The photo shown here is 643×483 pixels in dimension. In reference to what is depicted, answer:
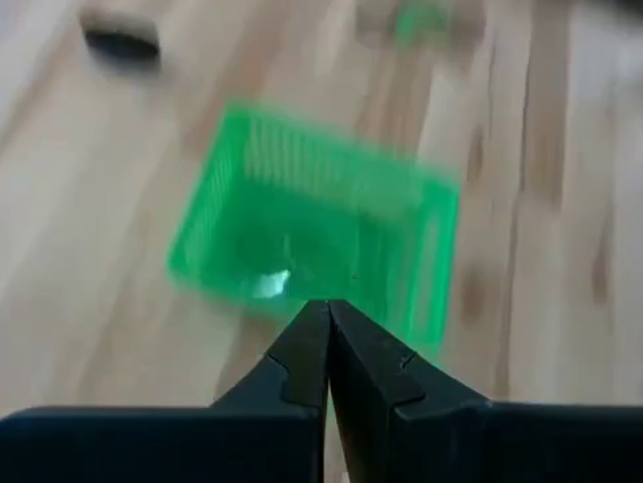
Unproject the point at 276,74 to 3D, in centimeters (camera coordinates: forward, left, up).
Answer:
(34.3, 3.6, 13.2)

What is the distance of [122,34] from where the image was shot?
0.965 ft

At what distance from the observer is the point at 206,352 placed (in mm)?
255

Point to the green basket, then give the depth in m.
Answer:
(315, 248), 0.293 m

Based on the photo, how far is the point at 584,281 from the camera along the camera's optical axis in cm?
35.3

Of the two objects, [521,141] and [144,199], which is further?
[521,141]

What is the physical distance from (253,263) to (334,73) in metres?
0.182

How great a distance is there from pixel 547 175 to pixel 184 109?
0.997 ft

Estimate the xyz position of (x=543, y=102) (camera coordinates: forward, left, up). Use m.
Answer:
(0.416, -0.204, 0.128)

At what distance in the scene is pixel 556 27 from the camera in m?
0.462

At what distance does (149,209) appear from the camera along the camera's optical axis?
276 millimetres

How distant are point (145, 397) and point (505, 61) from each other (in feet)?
1.376

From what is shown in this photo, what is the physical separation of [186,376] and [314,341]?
0.194m

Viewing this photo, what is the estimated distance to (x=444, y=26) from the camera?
0.415 metres

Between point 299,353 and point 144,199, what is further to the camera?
point 144,199

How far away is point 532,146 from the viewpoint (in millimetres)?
391

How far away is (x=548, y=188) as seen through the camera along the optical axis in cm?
37.8

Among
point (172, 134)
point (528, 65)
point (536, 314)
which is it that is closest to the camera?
point (172, 134)
